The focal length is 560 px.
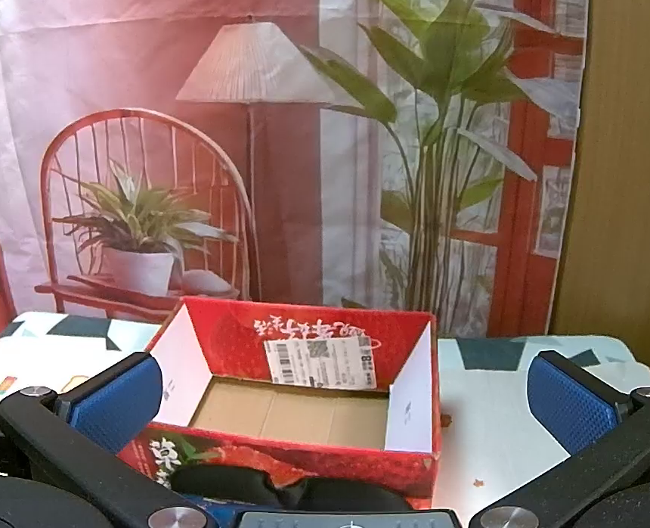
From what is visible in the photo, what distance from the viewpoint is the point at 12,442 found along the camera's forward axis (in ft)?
0.261

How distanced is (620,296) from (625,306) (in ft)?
0.082

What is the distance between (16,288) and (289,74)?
0.744 metres

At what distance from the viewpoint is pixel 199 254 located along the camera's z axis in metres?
0.984

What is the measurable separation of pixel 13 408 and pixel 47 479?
0.017 meters

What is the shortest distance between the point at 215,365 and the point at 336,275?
0.995 feet

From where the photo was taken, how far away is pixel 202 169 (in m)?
0.912

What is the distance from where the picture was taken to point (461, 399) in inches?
28.30

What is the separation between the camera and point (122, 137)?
35.60 inches

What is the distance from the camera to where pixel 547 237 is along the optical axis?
2.896ft

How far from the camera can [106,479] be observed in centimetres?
6.7

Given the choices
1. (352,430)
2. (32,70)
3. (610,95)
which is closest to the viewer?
(352,430)

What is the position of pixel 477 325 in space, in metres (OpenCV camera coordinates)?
(0.267, 0.111, 0.970)

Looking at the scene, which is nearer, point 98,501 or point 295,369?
point 98,501

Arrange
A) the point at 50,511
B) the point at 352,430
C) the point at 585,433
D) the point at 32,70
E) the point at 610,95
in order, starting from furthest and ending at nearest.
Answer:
the point at 32,70, the point at 610,95, the point at 352,430, the point at 585,433, the point at 50,511

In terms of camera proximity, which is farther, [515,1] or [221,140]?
[221,140]

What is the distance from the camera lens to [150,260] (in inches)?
39.52

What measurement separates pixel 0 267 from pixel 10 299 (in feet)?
0.254

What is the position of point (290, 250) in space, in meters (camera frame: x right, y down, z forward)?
(-0.058, -0.023, 0.958)

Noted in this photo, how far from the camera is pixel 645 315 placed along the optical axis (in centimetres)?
89.3

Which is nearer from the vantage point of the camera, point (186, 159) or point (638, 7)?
point (638, 7)

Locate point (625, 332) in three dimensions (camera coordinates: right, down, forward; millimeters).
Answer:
(539, 132, 914)

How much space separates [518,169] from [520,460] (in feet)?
1.481
